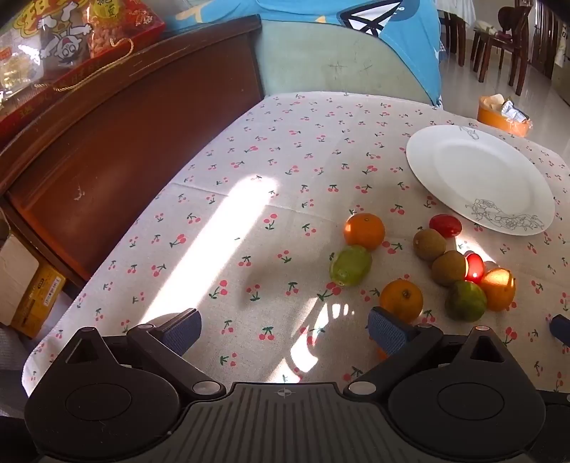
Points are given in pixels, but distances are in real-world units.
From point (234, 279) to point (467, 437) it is 200 mm.
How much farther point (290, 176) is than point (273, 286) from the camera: 77 mm.
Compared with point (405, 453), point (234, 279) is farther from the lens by 180 mm.
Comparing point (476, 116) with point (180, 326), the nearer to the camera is point (180, 326).
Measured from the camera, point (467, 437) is 36 mm away.
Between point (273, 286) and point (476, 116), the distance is 1409 mm.
